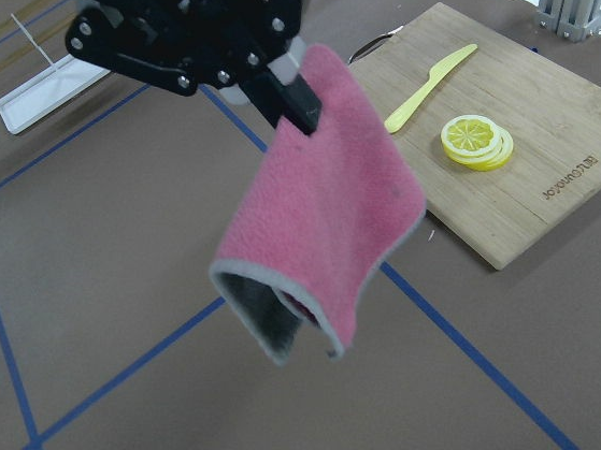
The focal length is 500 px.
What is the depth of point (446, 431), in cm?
42.0
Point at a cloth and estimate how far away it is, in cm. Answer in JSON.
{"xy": [332, 200], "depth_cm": 24.8}
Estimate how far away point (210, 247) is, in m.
0.591
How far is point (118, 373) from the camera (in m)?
0.532
